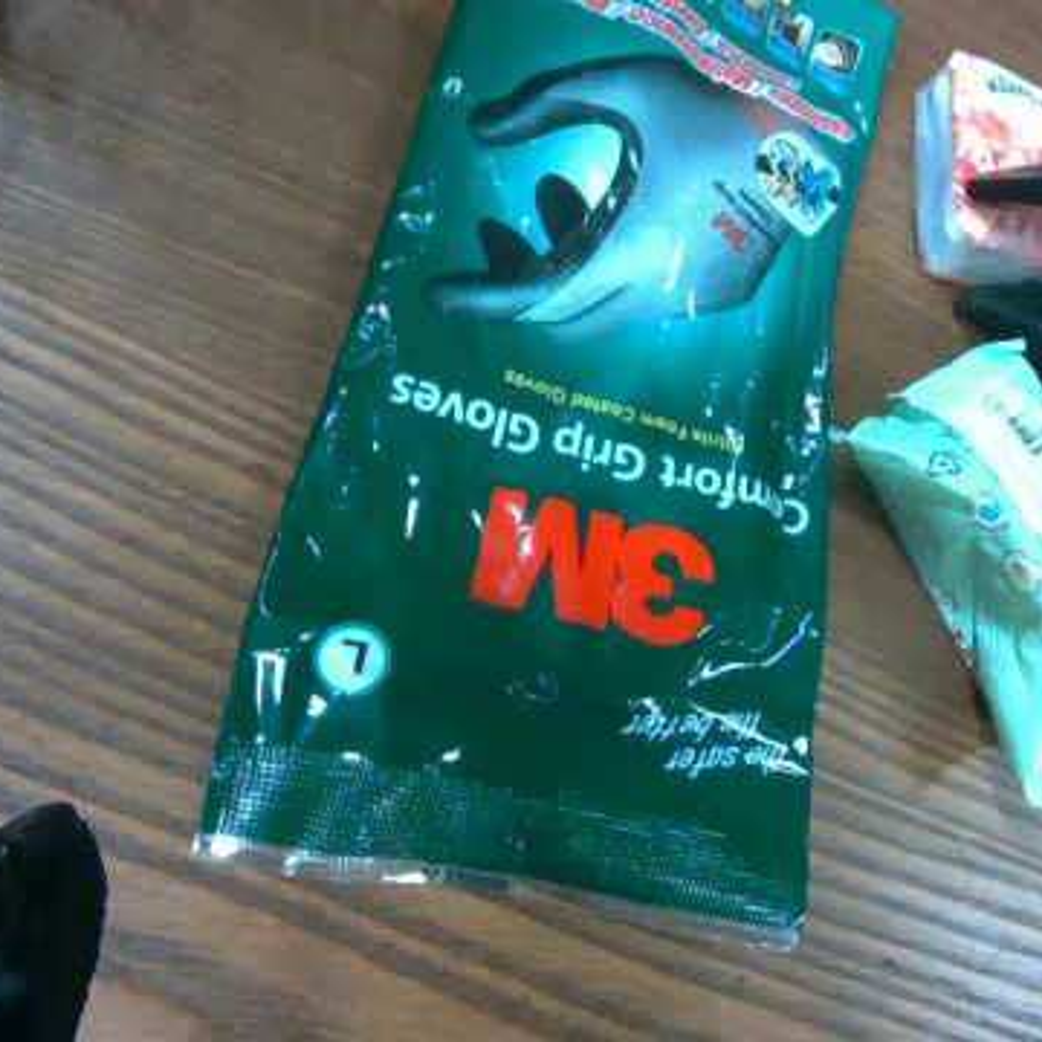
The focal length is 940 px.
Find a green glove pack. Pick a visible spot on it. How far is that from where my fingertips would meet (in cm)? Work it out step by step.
Where the fingertips would meet: pixel (620, 855), depth ≈ 9.5 cm
Green glove pack: pixel (522, 713), depth ≈ 21.4 cm
Ahead = object depth - fingertip depth = 21.4 - 9.5 = 11.9 cm
Right of the fingertips ≈ -2.3 cm
Down from the fingertips ≈ 0.9 cm
Distance = √(ahead² + right² + down²) = √(11.9² + (-2.3)² + 0.9²) = 12.2 cm
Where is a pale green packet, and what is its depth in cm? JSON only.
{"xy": [1028, 565], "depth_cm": 24.6}
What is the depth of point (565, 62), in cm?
25.6
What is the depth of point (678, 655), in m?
0.228
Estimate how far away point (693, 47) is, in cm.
27.4
